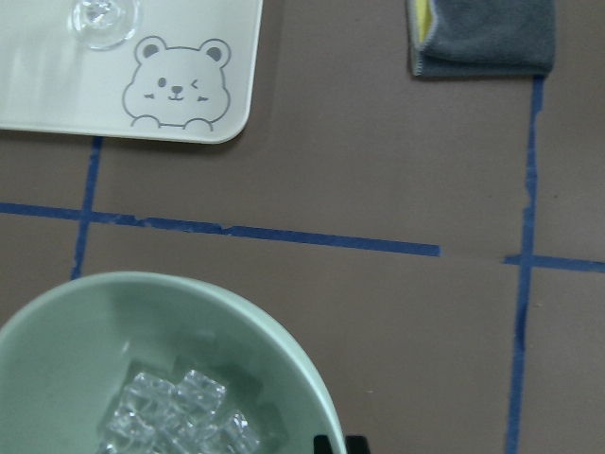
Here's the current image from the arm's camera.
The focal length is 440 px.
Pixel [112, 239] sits 404 millimeters from the camera.
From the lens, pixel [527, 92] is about 394 millimeters away.
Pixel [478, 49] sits 392 millimeters from the camera.
